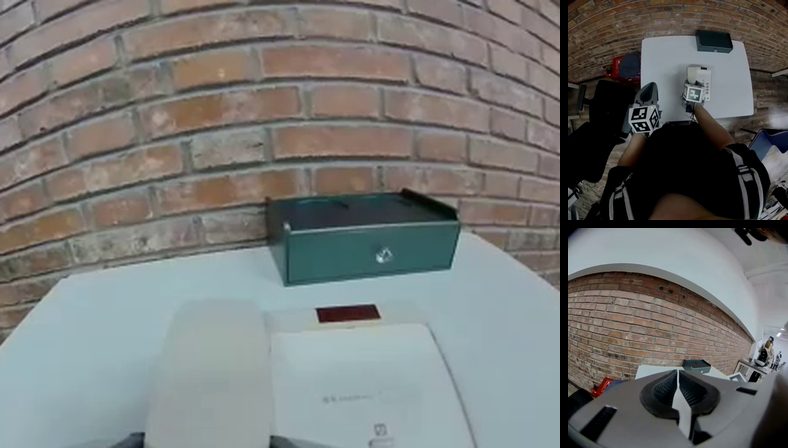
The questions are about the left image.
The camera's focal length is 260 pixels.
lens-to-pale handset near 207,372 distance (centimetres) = 9.5
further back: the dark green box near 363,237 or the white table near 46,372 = dark green box
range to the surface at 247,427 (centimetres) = 8.1
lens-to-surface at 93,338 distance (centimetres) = 22.4
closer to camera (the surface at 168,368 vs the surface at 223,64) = surface at 168,368
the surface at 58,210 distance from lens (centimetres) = 36.0
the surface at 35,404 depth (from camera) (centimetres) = 12.8
